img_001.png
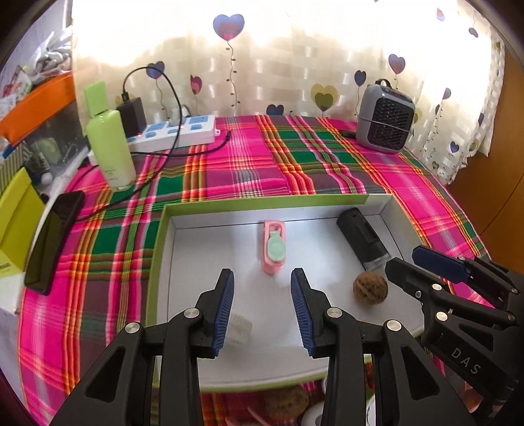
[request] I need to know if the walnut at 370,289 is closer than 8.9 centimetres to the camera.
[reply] no
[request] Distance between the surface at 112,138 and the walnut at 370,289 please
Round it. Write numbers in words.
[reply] thirty-one centimetres
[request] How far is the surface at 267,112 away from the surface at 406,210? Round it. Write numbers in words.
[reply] thirty-four centimetres
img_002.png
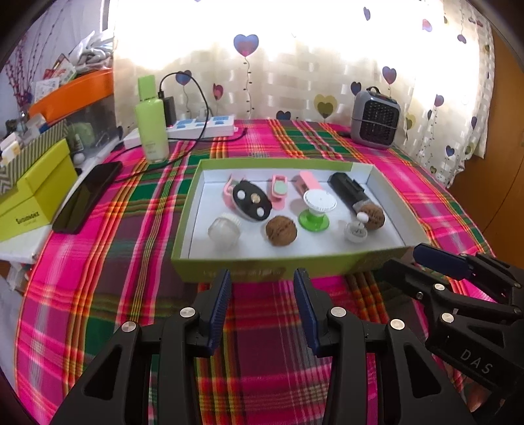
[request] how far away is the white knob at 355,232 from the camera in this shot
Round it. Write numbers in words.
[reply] nineteen centimetres
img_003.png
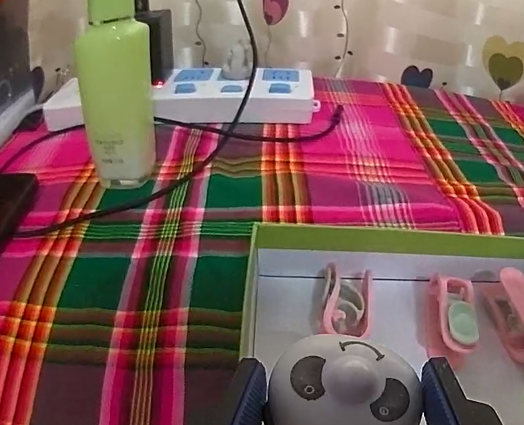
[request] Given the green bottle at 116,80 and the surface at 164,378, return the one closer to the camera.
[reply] the surface at 164,378
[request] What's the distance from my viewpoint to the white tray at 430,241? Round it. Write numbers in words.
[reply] nineteen centimetres
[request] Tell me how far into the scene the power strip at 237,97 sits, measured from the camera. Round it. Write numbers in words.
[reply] thirty-three centimetres
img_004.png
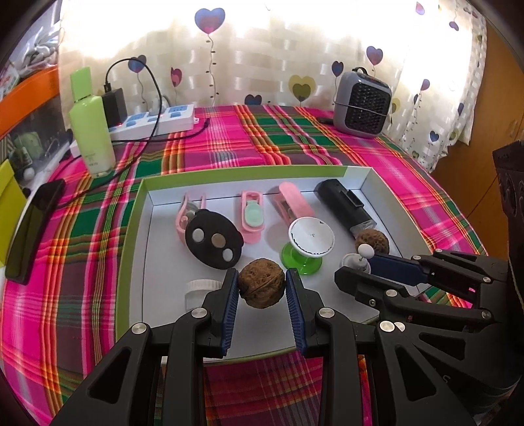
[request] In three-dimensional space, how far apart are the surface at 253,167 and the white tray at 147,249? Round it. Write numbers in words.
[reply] eleven centimetres
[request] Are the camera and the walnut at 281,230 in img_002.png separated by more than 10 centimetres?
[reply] yes
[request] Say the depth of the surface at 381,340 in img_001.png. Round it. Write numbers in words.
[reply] six centimetres
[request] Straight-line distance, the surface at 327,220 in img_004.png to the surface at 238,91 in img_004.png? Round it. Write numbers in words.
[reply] thirty-eight centimetres
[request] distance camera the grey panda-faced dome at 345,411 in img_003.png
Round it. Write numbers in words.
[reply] ten centimetres
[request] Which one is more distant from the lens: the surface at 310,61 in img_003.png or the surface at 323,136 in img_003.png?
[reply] the surface at 310,61 in img_003.png
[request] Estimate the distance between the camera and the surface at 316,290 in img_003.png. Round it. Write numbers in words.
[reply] twenty centimetres
